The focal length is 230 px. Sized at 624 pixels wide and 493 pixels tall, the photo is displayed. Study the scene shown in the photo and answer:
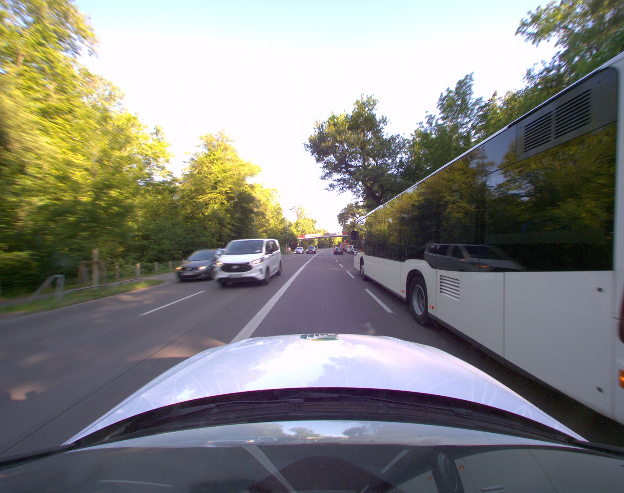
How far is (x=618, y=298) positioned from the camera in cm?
151

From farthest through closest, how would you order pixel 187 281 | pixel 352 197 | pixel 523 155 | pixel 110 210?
1. pixel 352 197
2. pixel 187 281
3. pixel 110 210
4. pixel 523 155

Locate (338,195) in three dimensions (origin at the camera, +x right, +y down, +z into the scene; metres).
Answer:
(2.47, -5.53, 26.56)

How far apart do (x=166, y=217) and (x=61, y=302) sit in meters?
23.4

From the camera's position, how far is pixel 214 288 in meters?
9.03

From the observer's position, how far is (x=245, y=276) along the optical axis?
954 cm

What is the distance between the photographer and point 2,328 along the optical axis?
487 cm

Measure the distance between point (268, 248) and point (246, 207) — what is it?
24290mm

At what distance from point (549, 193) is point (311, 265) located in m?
17.2

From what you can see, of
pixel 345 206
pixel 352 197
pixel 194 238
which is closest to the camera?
pixel 194 238

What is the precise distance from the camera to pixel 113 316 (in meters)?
5.55

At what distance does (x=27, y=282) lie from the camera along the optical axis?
955 cm

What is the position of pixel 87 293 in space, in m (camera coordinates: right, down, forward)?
(-7.68, 1.61, 7.82)

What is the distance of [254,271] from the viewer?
9654 mm

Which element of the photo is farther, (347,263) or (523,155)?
(347,263)

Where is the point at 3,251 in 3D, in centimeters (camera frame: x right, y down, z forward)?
(-1395, 28, 1040)

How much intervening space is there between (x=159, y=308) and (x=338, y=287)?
556 centimetres

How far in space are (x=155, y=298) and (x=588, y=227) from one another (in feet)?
30.6

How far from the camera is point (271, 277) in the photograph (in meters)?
10.3

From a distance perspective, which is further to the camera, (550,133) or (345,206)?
(345,206)

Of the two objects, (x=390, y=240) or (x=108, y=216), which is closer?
(x=390, y=240)

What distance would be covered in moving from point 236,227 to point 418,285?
29900 millimetres

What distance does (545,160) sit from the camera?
3.24 meters
